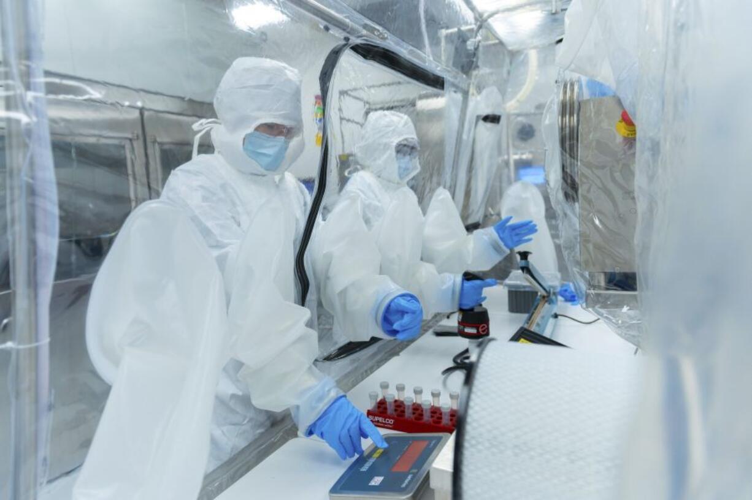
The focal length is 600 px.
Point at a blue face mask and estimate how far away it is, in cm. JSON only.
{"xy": [265, 149], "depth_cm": 170.2}
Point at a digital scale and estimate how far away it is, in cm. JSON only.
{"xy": [391, 469], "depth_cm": 127.0}
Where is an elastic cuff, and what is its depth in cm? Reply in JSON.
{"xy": [315, 403], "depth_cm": 143.9}
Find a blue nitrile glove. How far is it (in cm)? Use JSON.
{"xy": [345, 429], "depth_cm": 138.2}
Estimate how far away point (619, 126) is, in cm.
126.7
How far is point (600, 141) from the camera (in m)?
1.294
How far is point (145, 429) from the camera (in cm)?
108.8
